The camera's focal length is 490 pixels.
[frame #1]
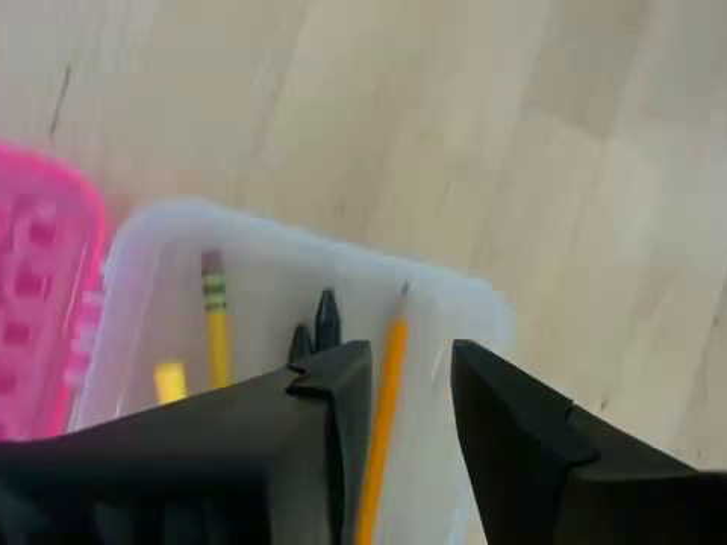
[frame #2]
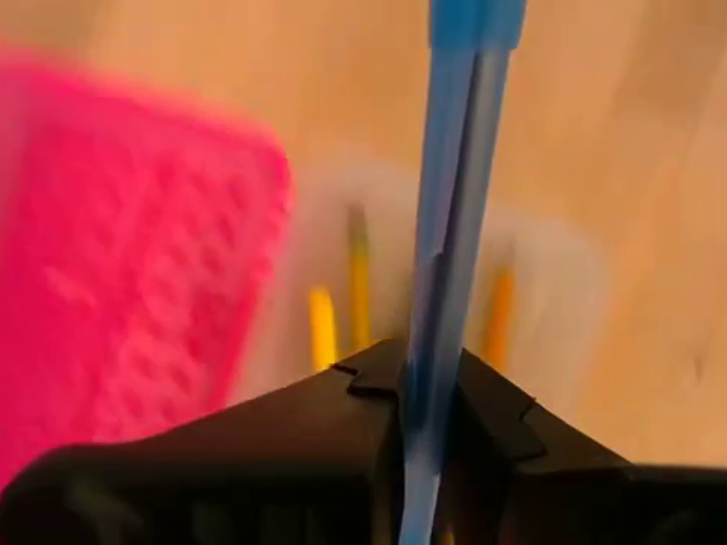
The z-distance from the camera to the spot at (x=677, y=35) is 260 mm.
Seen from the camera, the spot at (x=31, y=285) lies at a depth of 212 mm.
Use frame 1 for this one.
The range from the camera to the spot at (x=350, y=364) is 87 mm.
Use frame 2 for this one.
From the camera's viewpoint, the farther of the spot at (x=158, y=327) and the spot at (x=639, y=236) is the spot at (x=639, y=236).
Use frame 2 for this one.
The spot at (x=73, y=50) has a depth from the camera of 218 mm.
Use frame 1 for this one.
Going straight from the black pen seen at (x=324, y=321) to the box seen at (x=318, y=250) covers 28 mm.
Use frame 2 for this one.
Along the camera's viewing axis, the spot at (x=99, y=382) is 215 mm out.
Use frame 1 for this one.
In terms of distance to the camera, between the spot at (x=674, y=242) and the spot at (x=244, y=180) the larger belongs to the spot at (x=674, y=242).
